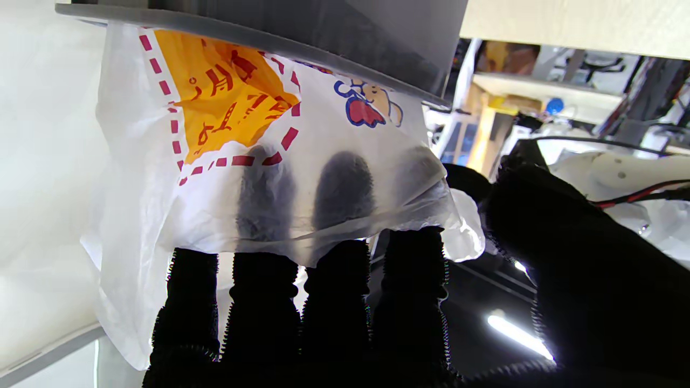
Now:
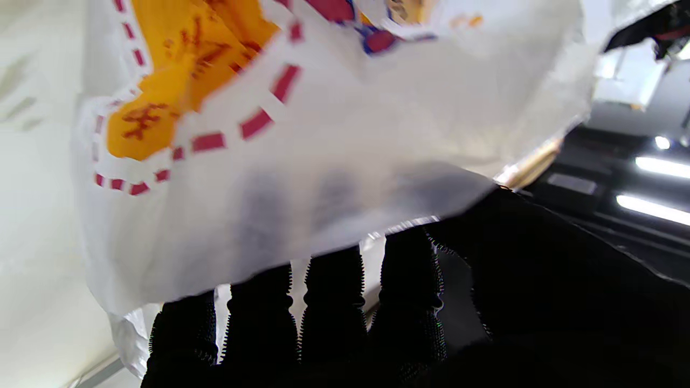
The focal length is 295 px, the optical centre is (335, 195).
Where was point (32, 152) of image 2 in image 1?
out of view
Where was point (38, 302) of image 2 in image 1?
out of view
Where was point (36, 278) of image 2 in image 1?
out of view
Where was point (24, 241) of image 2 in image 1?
out of view
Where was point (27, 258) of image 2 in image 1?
out of view
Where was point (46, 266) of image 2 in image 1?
out of view
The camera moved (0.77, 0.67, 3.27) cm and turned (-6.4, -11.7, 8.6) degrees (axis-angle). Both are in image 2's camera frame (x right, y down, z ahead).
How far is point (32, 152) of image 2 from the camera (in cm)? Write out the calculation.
Match in image 1: out of view, so can't triangulate
Depth by eye ≈ 29.5 cm
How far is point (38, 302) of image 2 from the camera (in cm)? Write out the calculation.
Match in image 1: out of view, so can't triangulate
Depth by eye ≈ 32.1 cm
